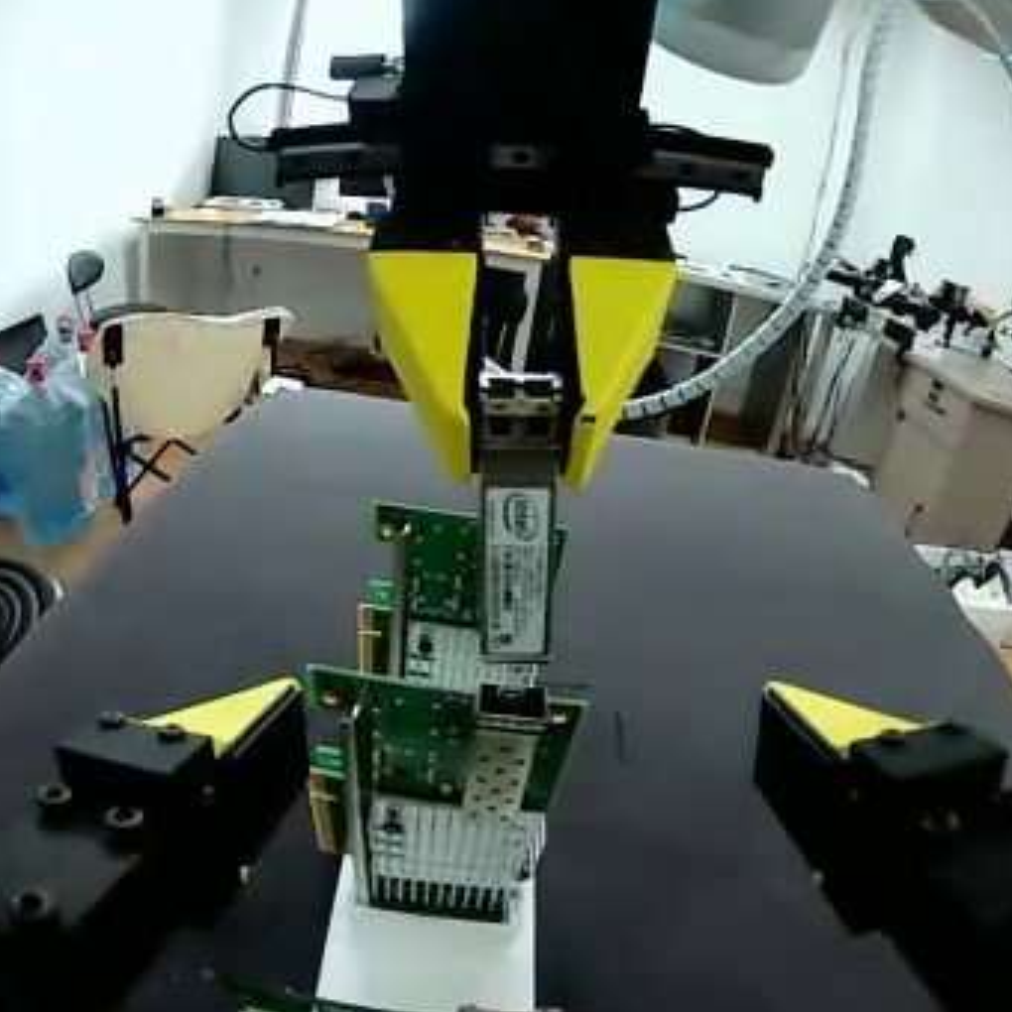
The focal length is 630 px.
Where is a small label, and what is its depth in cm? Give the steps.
Position in the image: (516, 599)
Opposite edges: (517, 489), (517, 656)
Span in the image = 656 − 489 = 167 px
Real span ≈ 3.7 cm
Distance = focal length × real span ÷ span in the image = 630 × 3.7 ÷ 167 = 14.0 cm
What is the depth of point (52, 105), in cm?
151.3
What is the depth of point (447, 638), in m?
0.222
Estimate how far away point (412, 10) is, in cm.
13.4
